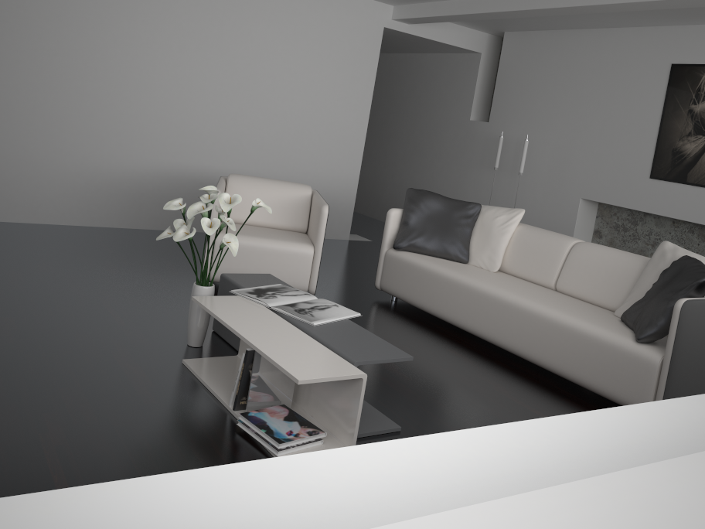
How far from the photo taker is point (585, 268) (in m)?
4.30

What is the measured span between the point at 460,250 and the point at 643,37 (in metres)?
2.90

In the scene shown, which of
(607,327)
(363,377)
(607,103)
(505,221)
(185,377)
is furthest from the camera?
(607,103)

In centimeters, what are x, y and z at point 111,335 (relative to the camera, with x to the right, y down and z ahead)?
(-118, 34, 341)

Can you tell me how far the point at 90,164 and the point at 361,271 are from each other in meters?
2.45

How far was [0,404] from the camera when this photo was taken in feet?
8.39

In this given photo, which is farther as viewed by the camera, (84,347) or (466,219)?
(466,219)

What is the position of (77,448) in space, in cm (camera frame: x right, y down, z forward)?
(-91, 60, 237)

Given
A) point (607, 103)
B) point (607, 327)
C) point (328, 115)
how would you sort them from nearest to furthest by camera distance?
point (607, 327)
point (607, 103)
point (328, 115)

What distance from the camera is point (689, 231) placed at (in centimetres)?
590

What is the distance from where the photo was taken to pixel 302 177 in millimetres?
6758

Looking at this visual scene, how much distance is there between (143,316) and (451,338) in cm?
185

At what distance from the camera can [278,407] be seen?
2.81 m

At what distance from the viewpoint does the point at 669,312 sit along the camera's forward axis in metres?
3.35

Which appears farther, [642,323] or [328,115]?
[328,115]

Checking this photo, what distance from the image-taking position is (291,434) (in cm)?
261

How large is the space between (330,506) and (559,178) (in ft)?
21.3

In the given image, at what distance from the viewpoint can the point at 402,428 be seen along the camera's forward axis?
9.65 feet

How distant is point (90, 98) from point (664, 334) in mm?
4566

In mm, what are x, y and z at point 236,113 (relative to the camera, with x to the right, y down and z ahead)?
(-1077, -1399, 6203)

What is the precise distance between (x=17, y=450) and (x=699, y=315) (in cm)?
293

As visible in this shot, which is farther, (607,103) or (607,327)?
(607,103)

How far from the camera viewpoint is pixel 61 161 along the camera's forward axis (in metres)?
5.51
